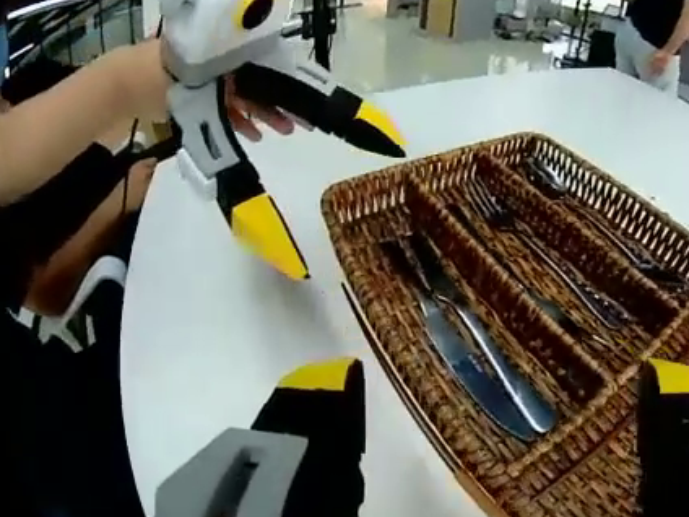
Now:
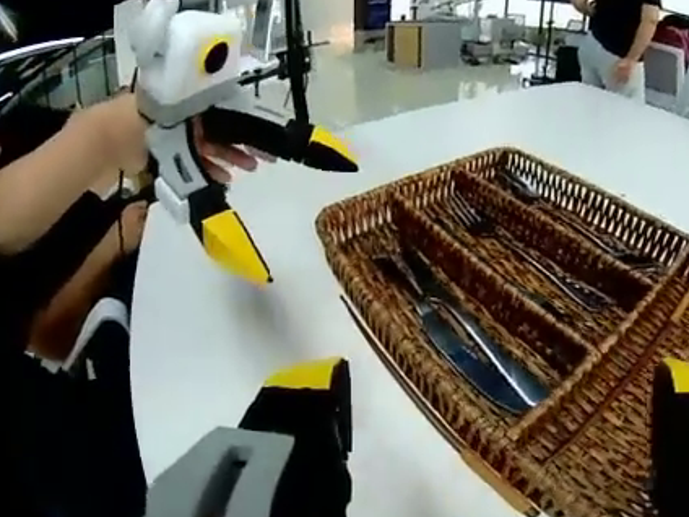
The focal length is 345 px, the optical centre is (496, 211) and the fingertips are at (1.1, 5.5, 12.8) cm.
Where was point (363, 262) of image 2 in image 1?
[369, 247]
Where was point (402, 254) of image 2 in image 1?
[411, 240]
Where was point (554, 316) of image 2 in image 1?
[572, 337]
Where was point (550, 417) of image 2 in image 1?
[554, 447]
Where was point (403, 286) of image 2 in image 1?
[410, 280]
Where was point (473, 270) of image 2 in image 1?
[488, 272]
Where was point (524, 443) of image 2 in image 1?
[523, 472]
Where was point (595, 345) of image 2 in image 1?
[613, 374]
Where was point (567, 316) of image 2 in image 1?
[585, 332]
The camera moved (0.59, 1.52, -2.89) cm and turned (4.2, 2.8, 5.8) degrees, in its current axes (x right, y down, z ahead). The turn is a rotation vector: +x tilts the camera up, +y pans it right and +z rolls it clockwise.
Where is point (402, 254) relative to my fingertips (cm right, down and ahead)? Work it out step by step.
Match in image 1: (411, 240)
Lens distortion: small
With the camera's turn undone = (411, 240) rotated by (-4.2, -2.8, -5.8) degrees = (397, 276)
Disparity in y = 276 - 254 = 22 px
Pixels from centre = 276 - 211 = 65 px
Depth = (focal length · move down - pixels from centre · move ahead) / disparity = (345 · 1.52 - 65 · (-2.89)) / 22 = (524.4 - (-187.85)) / 22 = 712.25 / 22 = 32.4 cm
Right of the camera ≈ -9.2 cm
Down from the camera ≈ 4.2 cm
From the fingertips = (right, down, depth) - fingertips = (-9.2, 4.2, 32.4) - (1.1, 5.5, 12.8) = (-10.3, -1.3, 19.6) cm
Would the fingertips close on that exact spot? no
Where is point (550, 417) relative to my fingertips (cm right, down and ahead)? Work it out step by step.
Match in image 1: (554, 447)
Lens distortion: too large to triangulate
Estimated depth ≈ 17.8 cm
Right of the camera ≈ 3.2 cm
Down from the camera ≈ 12.3 cm
From the fingertips = (right, down, depth) - fingertips = (3.2, 12.3, 17.8) - (1.1, 5.5, 12.8) = (2.1, 6.8, 5.0) cm
Would the fingertips close on that exact spot? no
